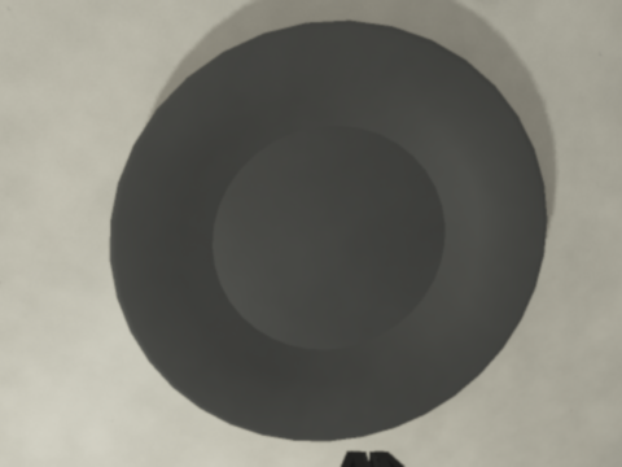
dist the surface at (200, 404) to the plate seen at (328, 231) - 118 mm
the plate seen at (328, 231) depth value - 280 mm
the surface at (200, 404) z distance from camera - 278 mm
camera range to the surface at (592, 269) - 313 mm
closer one (the surface at (44, 142), the surface at (322, 300)) - the surface at (44, 142)
lens-to-surface at (561, 171) distance - 292 mm
measured depth of the surface at (463, 20) - 260 mm
the surface at (518, 234) range from camera - 278 mm
